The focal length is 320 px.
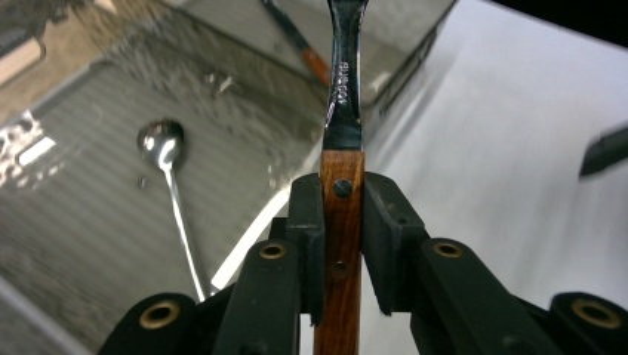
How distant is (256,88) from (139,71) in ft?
0.518

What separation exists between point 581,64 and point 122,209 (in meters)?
0.446

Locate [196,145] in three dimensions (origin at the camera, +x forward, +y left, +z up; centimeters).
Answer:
(26.6, 9.8, 2.7)

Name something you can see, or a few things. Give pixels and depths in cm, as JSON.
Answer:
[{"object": "wooden handle", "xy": [341, 222], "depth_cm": 9.0}]

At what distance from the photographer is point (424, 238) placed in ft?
0.240

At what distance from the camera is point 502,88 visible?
0.309m

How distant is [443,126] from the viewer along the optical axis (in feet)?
0.940

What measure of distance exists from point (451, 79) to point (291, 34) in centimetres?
16.4

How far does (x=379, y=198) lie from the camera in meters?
0.084

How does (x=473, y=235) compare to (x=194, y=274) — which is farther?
(x=473, y=235)

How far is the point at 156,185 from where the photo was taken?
0.249 m

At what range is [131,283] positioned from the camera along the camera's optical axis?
0.216 m

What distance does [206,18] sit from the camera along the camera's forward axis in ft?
1.102

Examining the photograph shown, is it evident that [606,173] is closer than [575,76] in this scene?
Yes

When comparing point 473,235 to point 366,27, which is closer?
point 473,235

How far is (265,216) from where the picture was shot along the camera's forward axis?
0.792 feet

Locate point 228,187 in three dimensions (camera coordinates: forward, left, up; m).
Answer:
(0.250, 0.066, -0.007)

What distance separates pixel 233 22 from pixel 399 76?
209 millimetres
